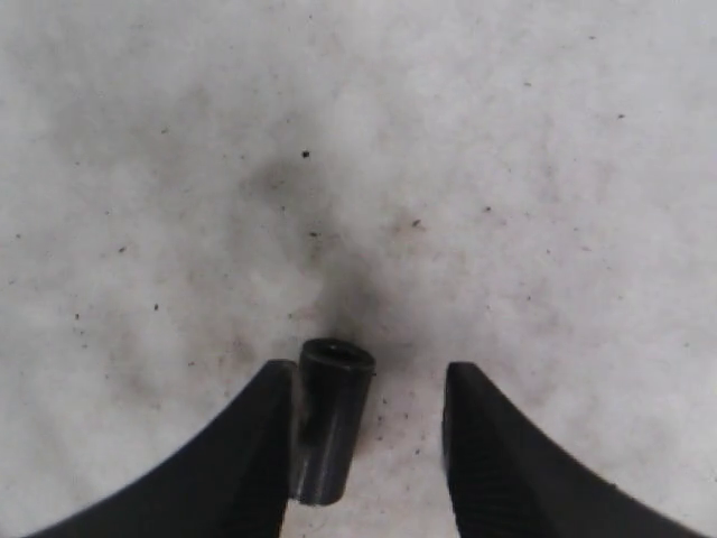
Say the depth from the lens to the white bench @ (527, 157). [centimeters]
13.1 cm
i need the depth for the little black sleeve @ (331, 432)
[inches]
4.9 in
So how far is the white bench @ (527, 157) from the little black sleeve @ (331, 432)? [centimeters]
7.8 cm
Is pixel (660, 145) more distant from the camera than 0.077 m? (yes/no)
Yes
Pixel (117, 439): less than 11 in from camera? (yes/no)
Yes
